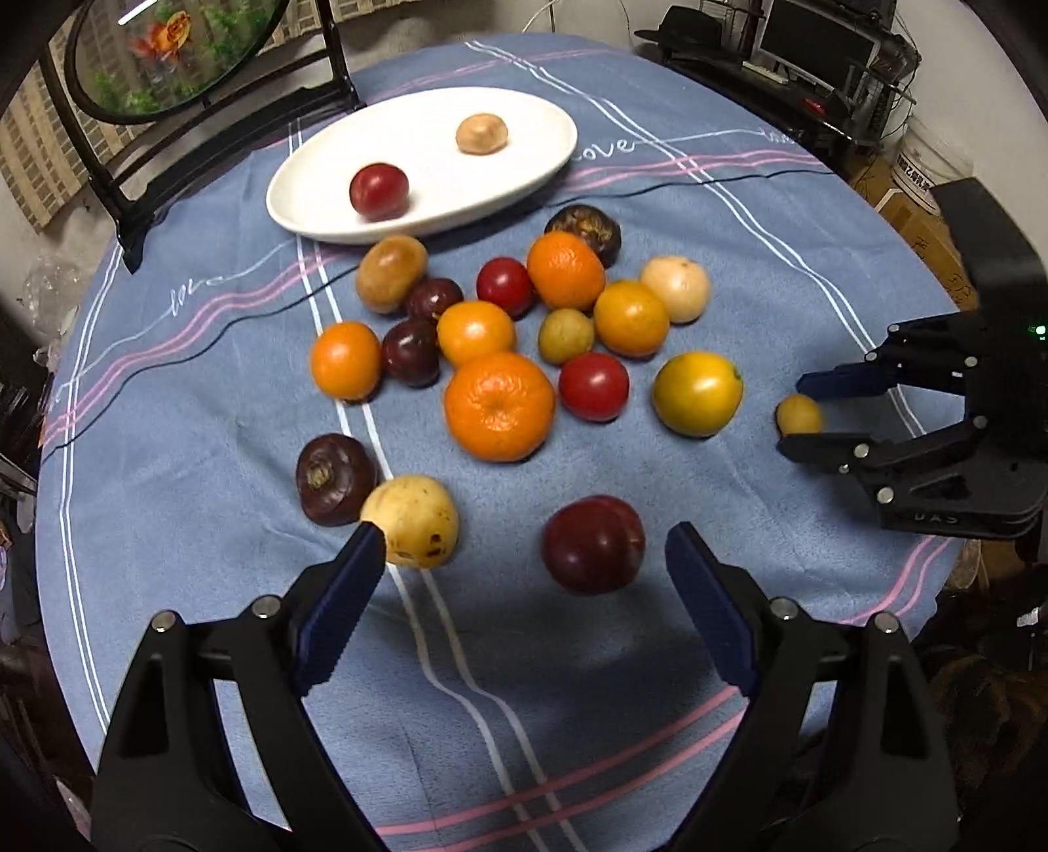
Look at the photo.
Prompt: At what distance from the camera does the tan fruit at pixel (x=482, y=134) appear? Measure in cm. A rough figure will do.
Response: 26

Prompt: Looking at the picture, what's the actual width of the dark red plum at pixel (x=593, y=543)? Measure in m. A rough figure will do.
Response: 0.04

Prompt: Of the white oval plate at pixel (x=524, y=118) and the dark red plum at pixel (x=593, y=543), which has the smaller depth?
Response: dark red plum

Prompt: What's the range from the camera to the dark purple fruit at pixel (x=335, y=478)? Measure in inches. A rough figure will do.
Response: 6

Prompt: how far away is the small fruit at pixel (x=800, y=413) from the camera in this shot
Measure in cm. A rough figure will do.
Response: 16

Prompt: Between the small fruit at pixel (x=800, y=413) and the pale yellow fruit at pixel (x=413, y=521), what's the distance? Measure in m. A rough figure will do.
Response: 0.18

